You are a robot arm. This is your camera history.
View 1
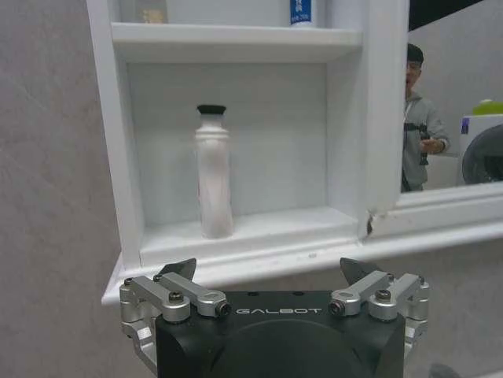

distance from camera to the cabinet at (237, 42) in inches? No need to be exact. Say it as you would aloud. Thirteen inches.
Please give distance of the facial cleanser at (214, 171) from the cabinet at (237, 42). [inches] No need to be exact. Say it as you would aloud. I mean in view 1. Five inches.
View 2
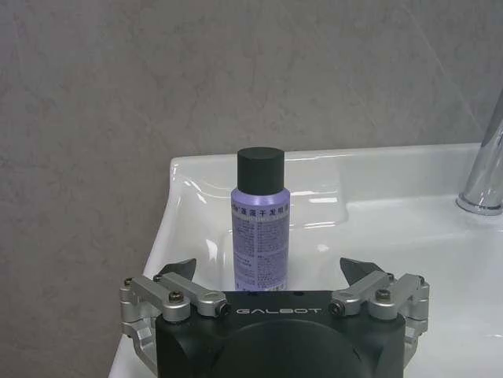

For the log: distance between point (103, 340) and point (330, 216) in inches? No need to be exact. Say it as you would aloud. Seventeen inches.
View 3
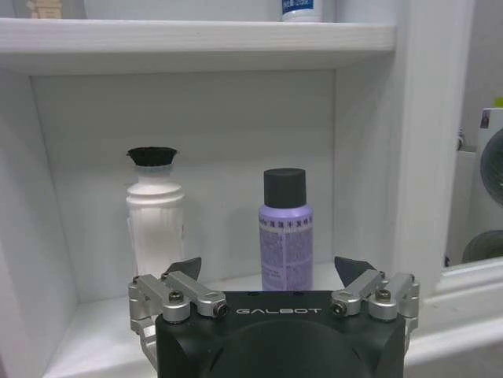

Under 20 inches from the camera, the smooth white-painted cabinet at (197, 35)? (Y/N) Y.
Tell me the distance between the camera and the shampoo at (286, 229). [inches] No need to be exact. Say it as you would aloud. Ten inches.
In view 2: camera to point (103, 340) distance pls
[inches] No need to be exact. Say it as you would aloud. Twenty inches.
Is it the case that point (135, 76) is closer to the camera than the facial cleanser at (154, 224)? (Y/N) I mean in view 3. N.
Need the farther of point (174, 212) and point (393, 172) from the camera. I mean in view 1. Point (174, 212).
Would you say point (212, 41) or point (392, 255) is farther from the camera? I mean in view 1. Point (392, 255).
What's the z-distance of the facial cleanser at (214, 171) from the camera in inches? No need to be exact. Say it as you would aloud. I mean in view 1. Fourteen inches.
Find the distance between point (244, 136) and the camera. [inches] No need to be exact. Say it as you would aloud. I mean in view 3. Twelve inches.
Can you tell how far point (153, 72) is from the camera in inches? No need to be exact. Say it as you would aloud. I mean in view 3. Ten inches.
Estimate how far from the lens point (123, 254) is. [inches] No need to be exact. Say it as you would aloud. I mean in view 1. Thirteen inches.
